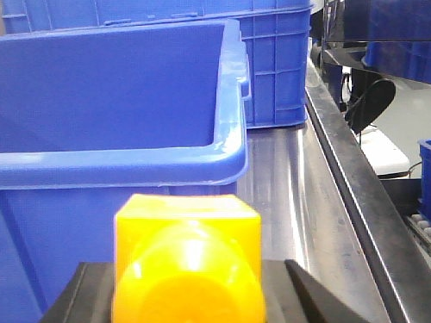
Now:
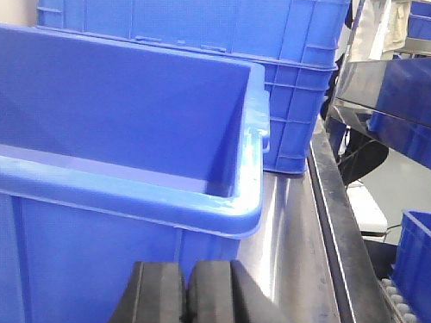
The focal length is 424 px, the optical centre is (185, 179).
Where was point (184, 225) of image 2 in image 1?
[167, 182]
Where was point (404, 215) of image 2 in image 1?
[421, 146]
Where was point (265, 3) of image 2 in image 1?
out of view
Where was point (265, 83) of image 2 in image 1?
[244, 38]
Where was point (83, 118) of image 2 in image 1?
[71, 115]
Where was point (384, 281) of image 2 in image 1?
[413, 216]
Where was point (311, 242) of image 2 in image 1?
[323, 187]
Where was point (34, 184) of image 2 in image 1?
[10, 174]
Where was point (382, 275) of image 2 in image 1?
[411, 211]
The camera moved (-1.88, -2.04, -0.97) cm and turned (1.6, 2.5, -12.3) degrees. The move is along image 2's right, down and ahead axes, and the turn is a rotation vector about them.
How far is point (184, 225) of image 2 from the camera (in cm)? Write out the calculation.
Match in image 1: (167, 182)
Lens distortion: small
Corrected for the turn = (167, 182) rotated by (-1.6, -2.5, 12.3) degrees = (147, 188)
Disparity in x = 147 - 184 = -37 px
Pixels from centre = 147 - 185 = -38 px
Depth = (focal length * move right - pixels from centre * move ahead) / disparity = (424 * (-1.88) - (-38) * (-0.97)) / (-37) = (-797.12 - 36.86) / (-37) = -833.98 / (-37) = 22.5 cm
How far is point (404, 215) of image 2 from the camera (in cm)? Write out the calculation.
Match in image 1: (421, 146)
Lens distortion: small
Corrected for the turn = (421, 146) rotated by (-1.6, -2.5, 12.3) degrees = (398, 206)
Disparity in y = 206 - 215 = -9 px, too small to triangulate
Depth by eye ≈ 97.2 cm
